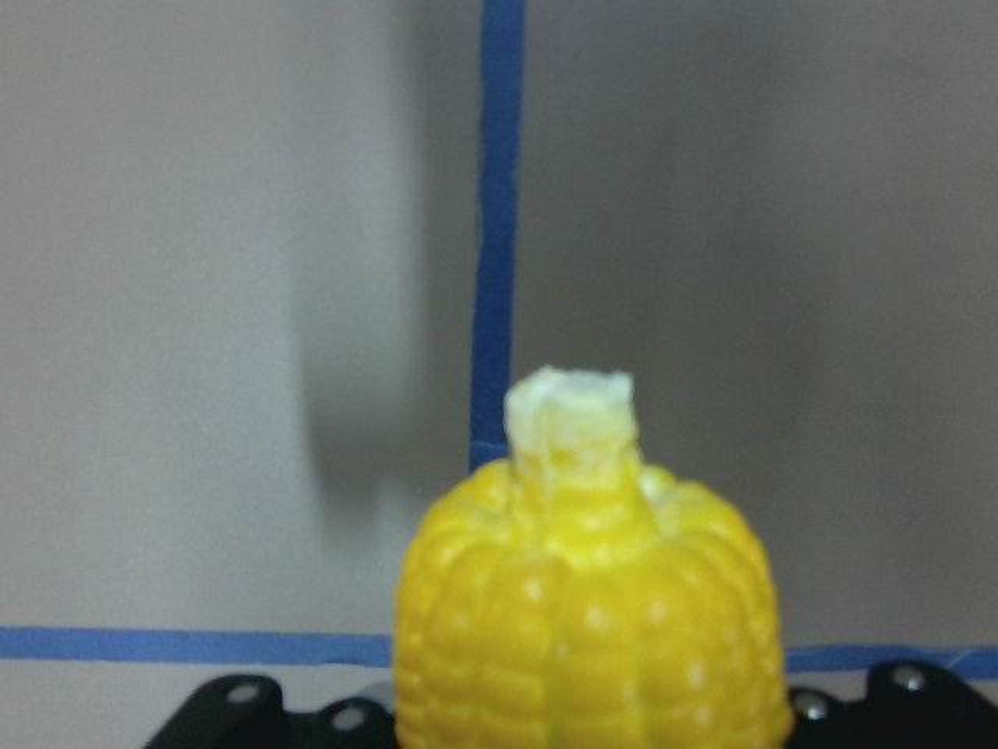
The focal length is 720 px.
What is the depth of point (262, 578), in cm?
19.4
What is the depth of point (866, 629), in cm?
20.2
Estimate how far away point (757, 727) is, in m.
0.101
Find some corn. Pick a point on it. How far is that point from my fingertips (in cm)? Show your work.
Where the fingertips would meet: pixel (559, 636), depth ≈ 16.0 cm
Corn: pixel (588, 626), depth ≈ 9.4 cm
Ahead = object depth - fingertip depth = 9.4 - 16.0 = -6.6 cm
Right of the fingertips ≈ -0.1 cm
Down from the fingertips ≈ -2.5 cm
Straight-line distance = sqrt(ahead^2 + right^2 + down^2) = sqrt((-6.6)^2 + (-0.1)^2 + (-2.5)^2) = 7.1 cm
